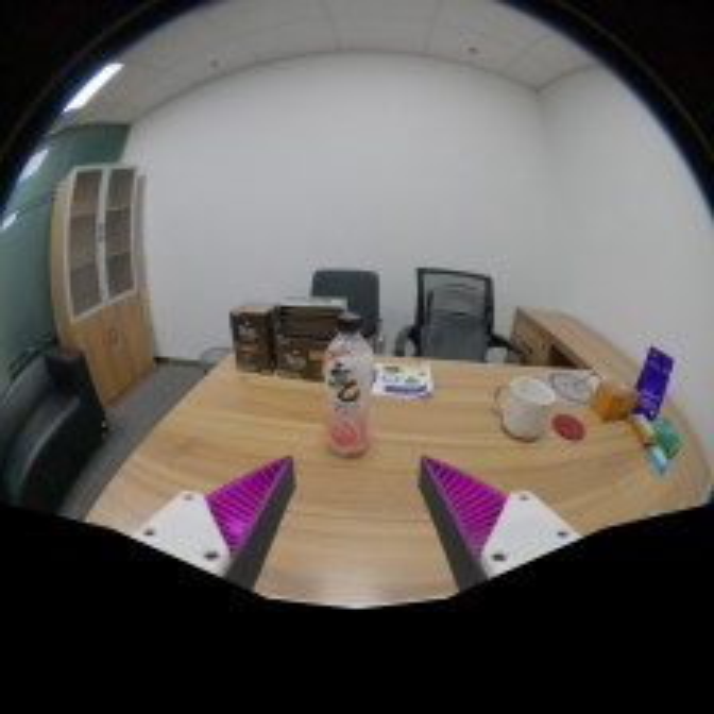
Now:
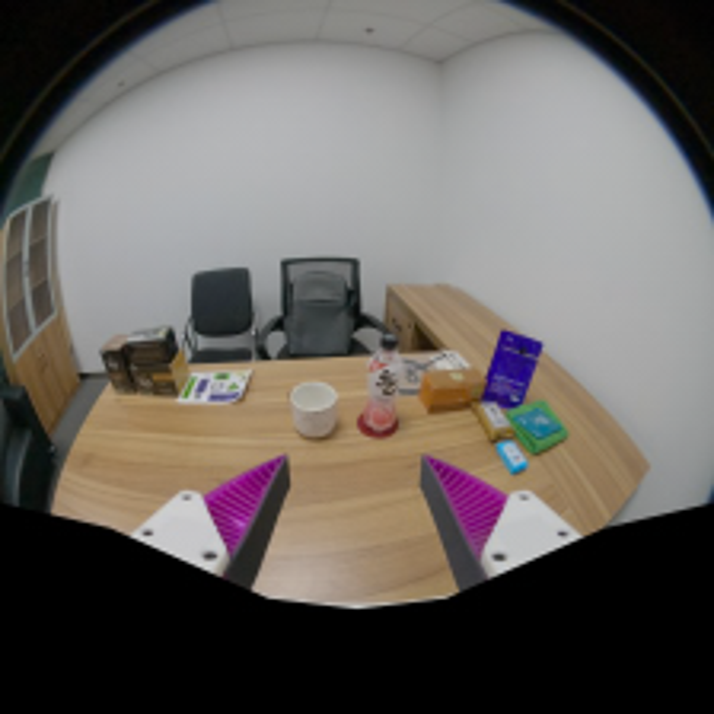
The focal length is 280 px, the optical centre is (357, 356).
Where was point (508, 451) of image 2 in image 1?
[656, 454]
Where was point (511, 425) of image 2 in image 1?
[656, 433]
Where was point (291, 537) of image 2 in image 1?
hidden
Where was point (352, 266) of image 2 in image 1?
[485, 283]
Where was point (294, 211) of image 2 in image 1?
[423, 223]
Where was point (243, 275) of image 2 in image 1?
[372, 279]
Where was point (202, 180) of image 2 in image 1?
[326, 177]
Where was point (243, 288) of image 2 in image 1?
[371, 292]
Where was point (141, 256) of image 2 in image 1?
[251, 246]
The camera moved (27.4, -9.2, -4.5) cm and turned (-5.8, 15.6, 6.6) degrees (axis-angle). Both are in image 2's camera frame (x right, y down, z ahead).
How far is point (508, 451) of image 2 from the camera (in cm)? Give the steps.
Match in image 1: (656, 454)
Lens distortion: too large to triangulate
Depth: about 50.3 cm
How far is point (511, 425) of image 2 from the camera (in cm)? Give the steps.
Match in image 1: (656, 433)
Lens distortion: too large to triangulate
Depth: about 56.6 cm
